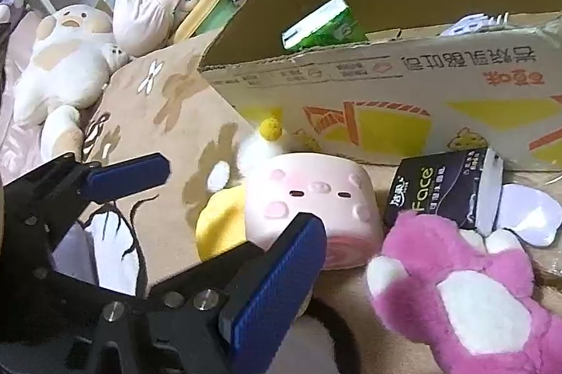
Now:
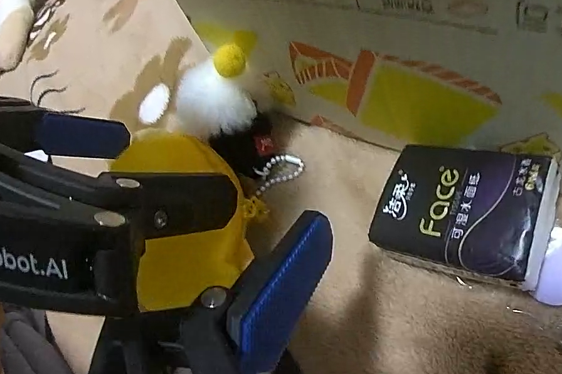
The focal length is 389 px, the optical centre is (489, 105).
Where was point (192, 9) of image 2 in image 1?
[235, 100]
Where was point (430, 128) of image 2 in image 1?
[403, 142]
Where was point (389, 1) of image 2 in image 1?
[344, 73]
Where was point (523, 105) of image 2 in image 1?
[441, 112]
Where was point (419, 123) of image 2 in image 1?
[395, 140]
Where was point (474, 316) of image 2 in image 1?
hidden
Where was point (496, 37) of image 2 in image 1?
[404, 78]
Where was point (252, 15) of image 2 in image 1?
[276, 97]
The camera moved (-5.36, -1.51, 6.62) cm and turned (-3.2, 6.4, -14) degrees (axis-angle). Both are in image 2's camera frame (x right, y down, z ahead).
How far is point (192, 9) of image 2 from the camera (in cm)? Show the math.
In image 1: (235, 100)
Lens distortion: too large to triangulate
Depth ≈ 13.5 cm
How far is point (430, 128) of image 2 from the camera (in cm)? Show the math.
In image 1: (403, 142)
Lens distortion: small
Without the rotation = (403, 142) rotated by (3.2, -6.4, 14) degrees = (353, 93)
Parallax in x = 353 − 430 = -77 px
Pixels from centre = 353 − 489 = -136 px
Depth = (focal length × move right − pixels from centre × move ahead) ÷ parallax = (389 × (-5.36) − (-136) × 6.62) ÷ (-77) = (-2085.04 − (-900.32)) ÷ (-77) = -1184.72 ÷ (-77) = 15.4 cm
